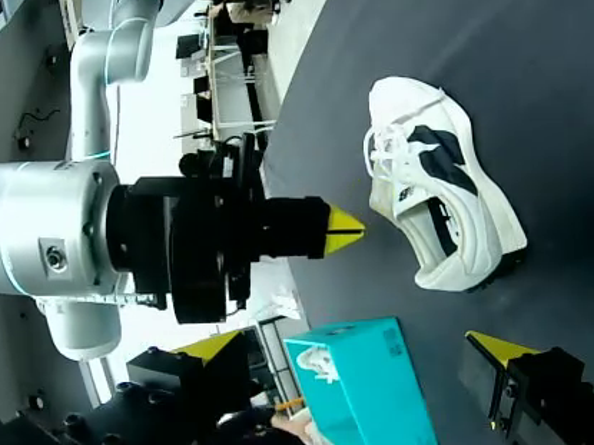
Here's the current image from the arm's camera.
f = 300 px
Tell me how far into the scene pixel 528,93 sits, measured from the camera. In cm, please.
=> 21.1 centimetres
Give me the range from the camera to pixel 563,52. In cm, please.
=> 16.0 centimetres
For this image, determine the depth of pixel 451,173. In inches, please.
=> 10.4 inches
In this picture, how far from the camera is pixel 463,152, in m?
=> 0.284 metres
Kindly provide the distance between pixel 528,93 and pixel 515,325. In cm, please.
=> 26.0 centimetres
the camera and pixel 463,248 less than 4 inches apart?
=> no
